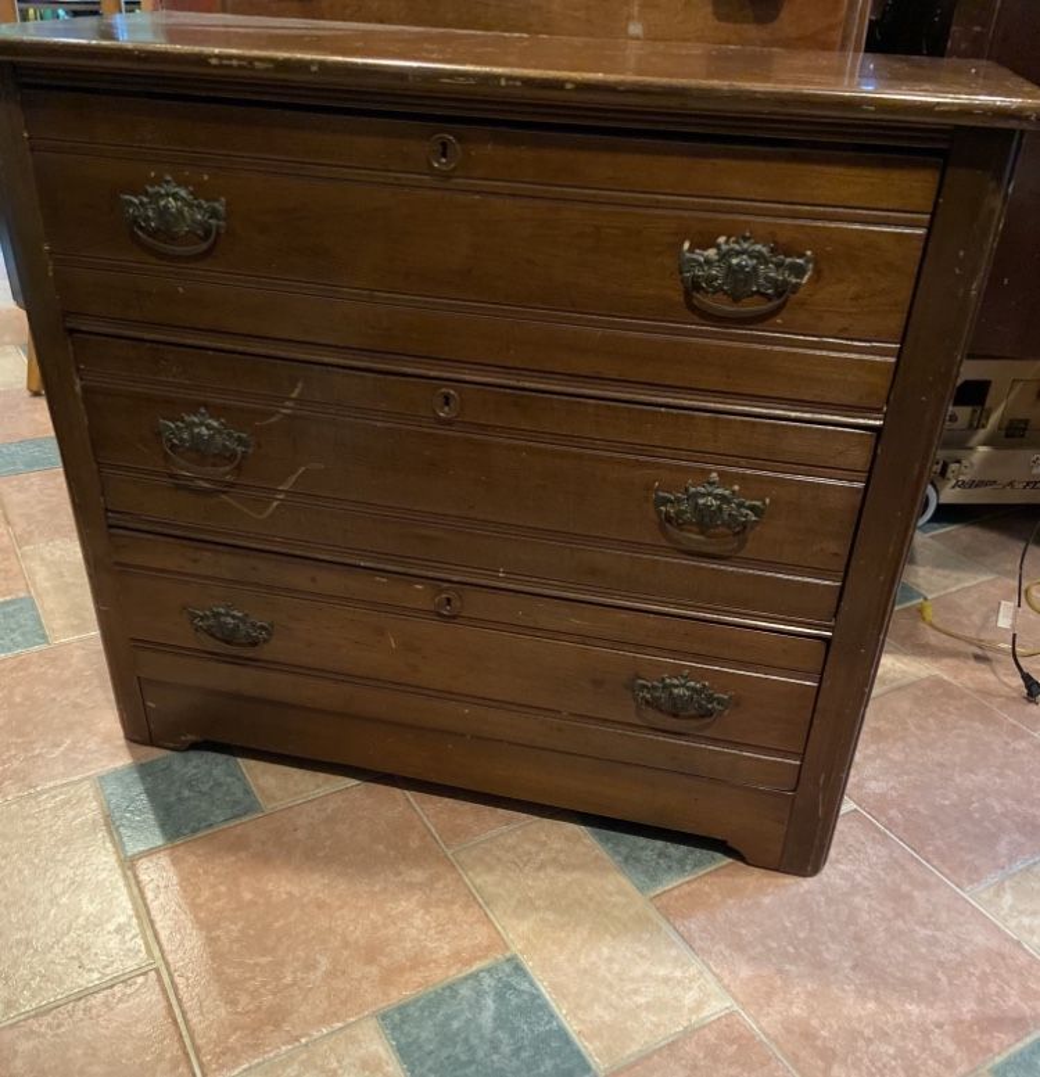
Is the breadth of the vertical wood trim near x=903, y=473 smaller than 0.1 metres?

yes

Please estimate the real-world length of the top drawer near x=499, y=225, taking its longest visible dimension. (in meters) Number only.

0.87

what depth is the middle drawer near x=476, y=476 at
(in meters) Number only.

1.68

